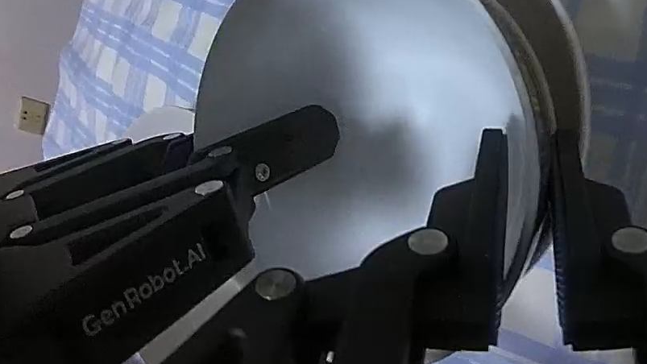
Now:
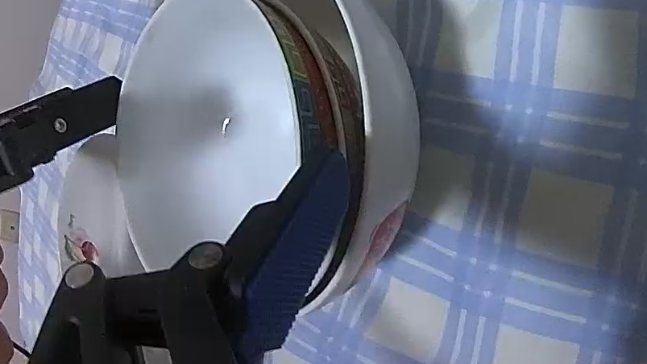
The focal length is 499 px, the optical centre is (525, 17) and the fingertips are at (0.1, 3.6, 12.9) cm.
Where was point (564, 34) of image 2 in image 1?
out of view
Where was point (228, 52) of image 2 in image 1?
[381, 12]
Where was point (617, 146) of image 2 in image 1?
out of view
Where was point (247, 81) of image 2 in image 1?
[399, 45]
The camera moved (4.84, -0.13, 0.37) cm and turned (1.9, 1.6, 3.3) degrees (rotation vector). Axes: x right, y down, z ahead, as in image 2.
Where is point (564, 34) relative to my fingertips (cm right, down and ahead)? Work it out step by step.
Same point in image 1: out of view, so can't triangulate
Depth ≈ 17.0 cm
Right of the camera = (x - centre x) · depth / focal length = (564 - 525) · 17.0 / 499 = 1.3 cm
Down from the camera = (y - centre y) · depth / focal length = (34 - 17) · 17.0 / 499 = 0.6 cm
Offset = (right, down, depth) - fingertips = (1.3, 0.6, 17.0) - (0.1, 3.6, 12.9) = (1.2, -3.0, 4.1) cm
Between the fingers? no
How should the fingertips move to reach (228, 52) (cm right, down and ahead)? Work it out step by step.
Same point in image 1: (381, 12)
Lens distortion: too large to triangulate
Depth ≈ 16.1 cm
Right of the camera ≈ -11.0 cm
Down from the camera ≈ 1.3 cm
Offset = (right, down, depth) - fingertips = (-11.0, 1.3, 16.1) - (0.1, 3.6, 12.9) = (-11.1, -2.3, 3.2) cm
Between the fingers? no
